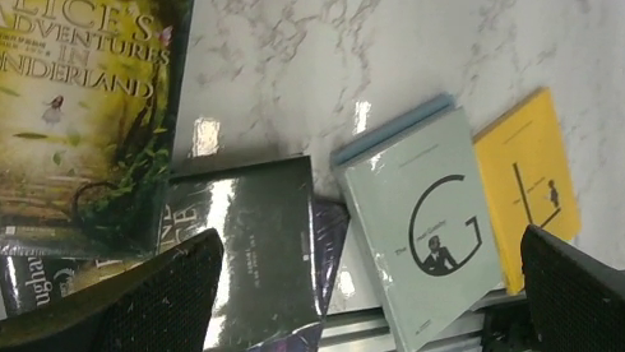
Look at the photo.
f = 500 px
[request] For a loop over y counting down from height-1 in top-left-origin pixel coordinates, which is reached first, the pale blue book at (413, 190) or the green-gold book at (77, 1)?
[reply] The pale blue book
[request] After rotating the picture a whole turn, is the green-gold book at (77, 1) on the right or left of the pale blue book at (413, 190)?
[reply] Left
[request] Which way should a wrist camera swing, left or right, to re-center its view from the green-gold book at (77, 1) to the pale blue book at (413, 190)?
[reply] Right
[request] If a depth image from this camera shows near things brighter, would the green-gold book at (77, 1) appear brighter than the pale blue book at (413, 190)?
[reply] Yes
